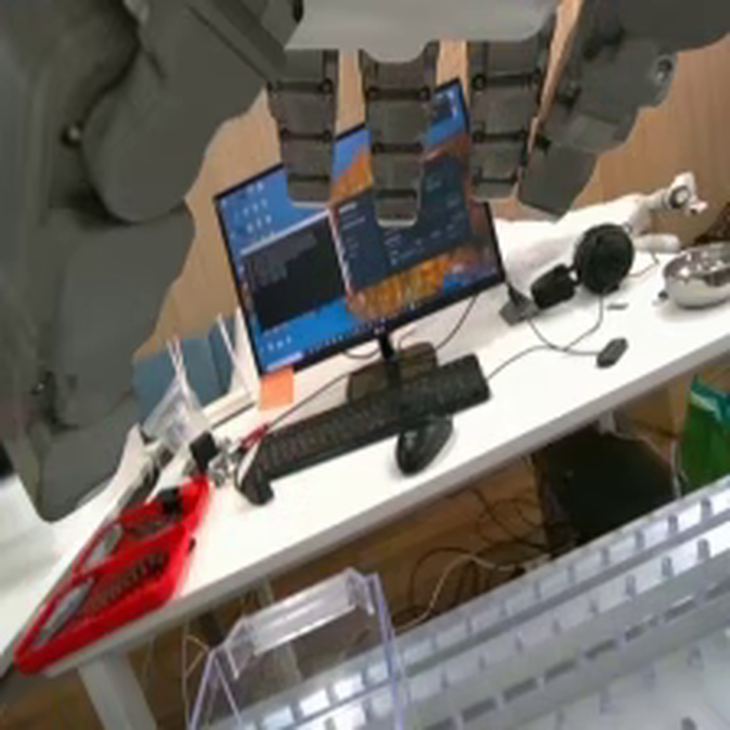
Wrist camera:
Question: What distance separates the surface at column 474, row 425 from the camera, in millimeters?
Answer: 669

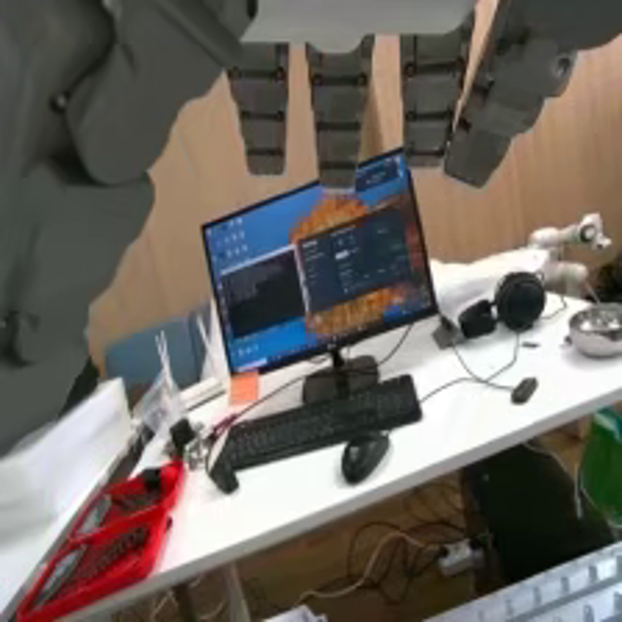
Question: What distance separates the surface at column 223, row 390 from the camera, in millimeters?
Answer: 1242

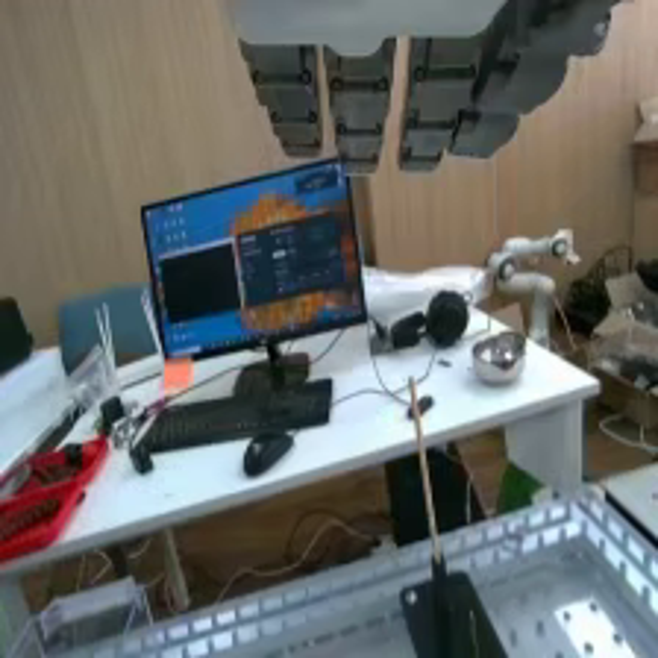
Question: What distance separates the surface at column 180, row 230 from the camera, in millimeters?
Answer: 1041

